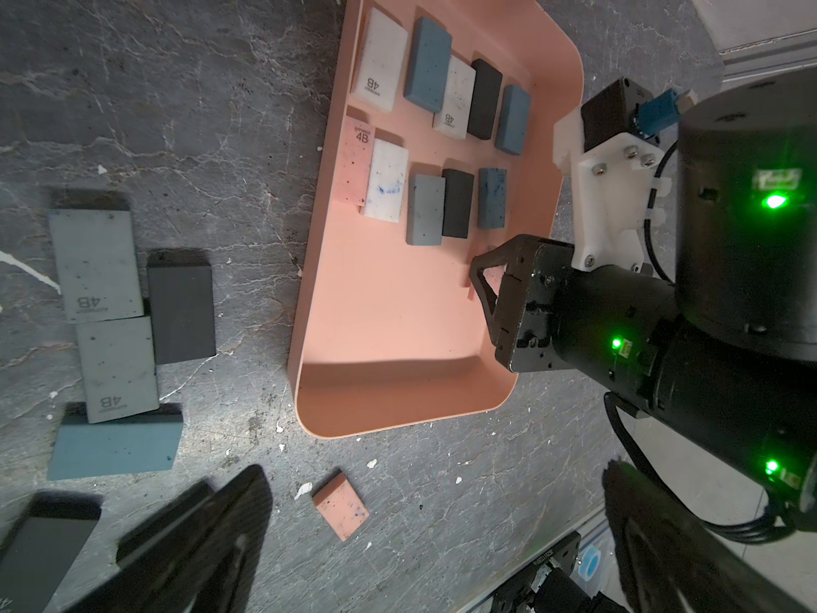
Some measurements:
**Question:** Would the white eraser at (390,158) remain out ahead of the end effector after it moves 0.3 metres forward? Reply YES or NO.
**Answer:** NO

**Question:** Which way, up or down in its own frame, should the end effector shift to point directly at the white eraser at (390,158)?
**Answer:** up

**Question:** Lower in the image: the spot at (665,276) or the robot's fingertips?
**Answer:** the robot's fingertips

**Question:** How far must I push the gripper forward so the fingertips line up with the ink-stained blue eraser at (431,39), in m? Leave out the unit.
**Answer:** 0.190

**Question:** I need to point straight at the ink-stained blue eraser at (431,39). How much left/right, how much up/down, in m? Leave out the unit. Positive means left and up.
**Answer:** [+0.004, +0.123]

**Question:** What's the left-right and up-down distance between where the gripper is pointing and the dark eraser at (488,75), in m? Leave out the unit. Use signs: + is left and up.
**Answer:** [-0.036, +0.107]

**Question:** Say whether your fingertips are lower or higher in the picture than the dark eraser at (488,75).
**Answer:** lower

